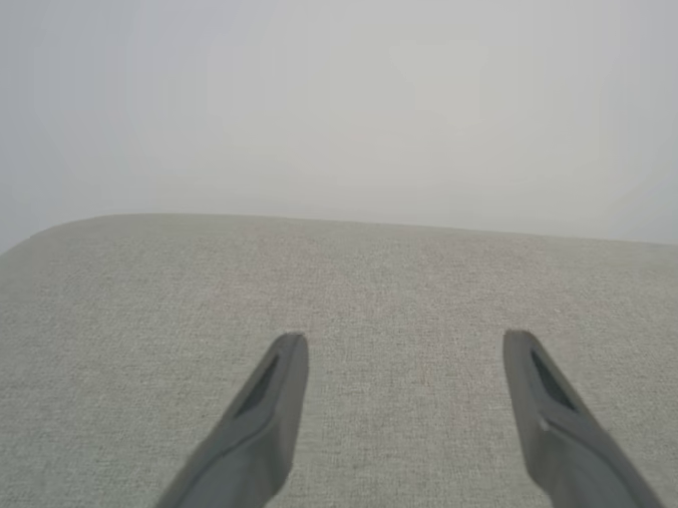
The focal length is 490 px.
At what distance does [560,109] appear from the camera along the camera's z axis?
58.0 centimetres

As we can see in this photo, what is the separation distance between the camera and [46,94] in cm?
60.3

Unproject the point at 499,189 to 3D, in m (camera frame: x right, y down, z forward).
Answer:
(0.213, -0.087, 0.635)

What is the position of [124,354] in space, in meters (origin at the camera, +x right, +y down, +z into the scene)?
(-0.127, 0.060, 0.312)

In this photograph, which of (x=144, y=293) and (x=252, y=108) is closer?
(x=144, y=293)

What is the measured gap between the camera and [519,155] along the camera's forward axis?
612 millimetres

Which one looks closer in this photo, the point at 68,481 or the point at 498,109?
the point at 68,481

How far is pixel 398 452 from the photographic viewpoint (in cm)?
24.2

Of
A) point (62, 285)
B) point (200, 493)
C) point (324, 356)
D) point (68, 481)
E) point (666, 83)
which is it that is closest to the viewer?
point (200, 493)

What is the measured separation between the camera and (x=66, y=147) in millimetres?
633

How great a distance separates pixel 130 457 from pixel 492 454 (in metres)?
0.175

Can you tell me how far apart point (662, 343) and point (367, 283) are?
0.209 m

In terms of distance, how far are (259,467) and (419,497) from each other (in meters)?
0.172

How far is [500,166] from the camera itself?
0.620m

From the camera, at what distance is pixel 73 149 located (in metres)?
0.634

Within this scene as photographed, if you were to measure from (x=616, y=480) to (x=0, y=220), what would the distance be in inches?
30.80

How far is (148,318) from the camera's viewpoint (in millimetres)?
344

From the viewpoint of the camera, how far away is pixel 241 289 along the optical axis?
1.226ft

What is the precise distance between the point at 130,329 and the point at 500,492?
245 mm

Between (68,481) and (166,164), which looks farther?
(166,164)

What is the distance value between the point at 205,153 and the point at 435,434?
19.06 inches

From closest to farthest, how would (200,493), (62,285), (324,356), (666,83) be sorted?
(200,493) < (324,356) < (62,285) < (666,83)

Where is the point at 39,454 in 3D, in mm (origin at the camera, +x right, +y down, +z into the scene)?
(-142, 96, 250)
